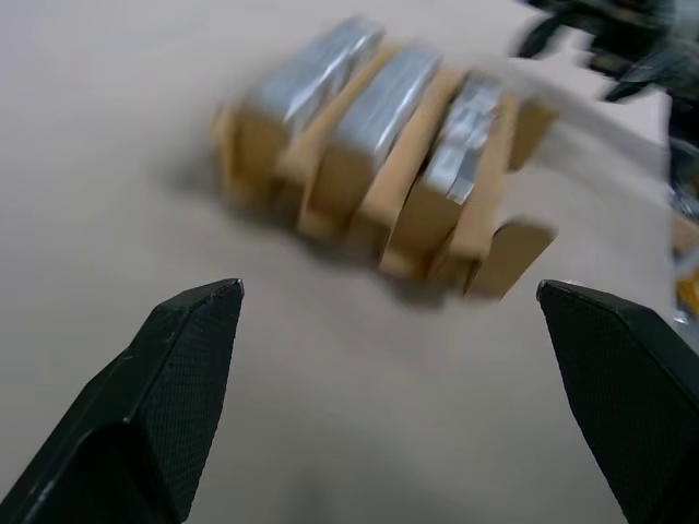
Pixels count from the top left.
Is the distance from the camera to the tray at (355, 180) greater than the distance to the spot at (428, 62)?
no
Say which is nearer to the lens: the spot at (490, 272) or the spot at (345, 103).
the spot at (490, 272)
Quick one: depth of the spot at (653, 395) in inches?
about 2.5 inches
I want to know how far the spot at (606, 419) is from the camera. (Unit: inches)
about 2.9 inches
Compute the norm of the vector from the spot at (606, 419) to the tray at (355, 180). (Unit: inches)
about 5.9 inches
Tell me if the spot at (192, 357) is beyond 6 inches from the camera.
no
